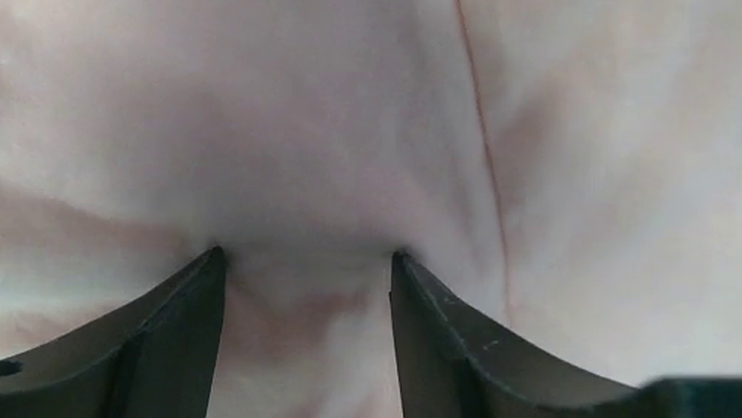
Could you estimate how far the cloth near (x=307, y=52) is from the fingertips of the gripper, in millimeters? The gap is 53 millimeters.
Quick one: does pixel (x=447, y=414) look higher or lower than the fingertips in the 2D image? Pixel (x=447, y=414) is lower in the 2D image.
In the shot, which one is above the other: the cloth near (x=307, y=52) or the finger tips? In the shot, the cloth near (x=307, y=52) is above the finger tips.
